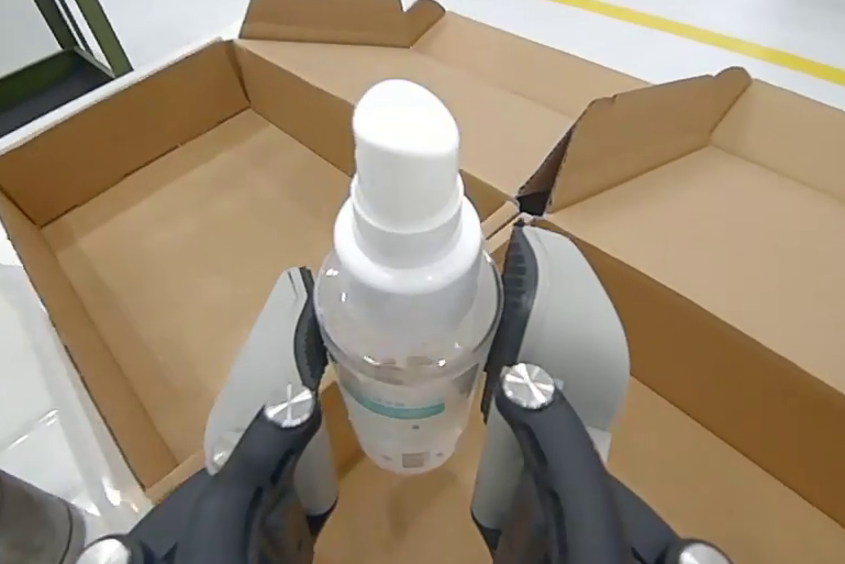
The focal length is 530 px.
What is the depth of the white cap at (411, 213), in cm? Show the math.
True size ≈ 3.3 cm
Edges: (399, 292), (431, 92)
Apparent size = sqrt((431 - 399)^2 + (292 - 92)^2) = 203 px
Depth = focal length * true size / apparent size = 530 * 3.3 / 203 = 8.6 cm
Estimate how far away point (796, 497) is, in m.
0.223
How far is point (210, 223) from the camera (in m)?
0.387
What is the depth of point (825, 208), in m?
0.318
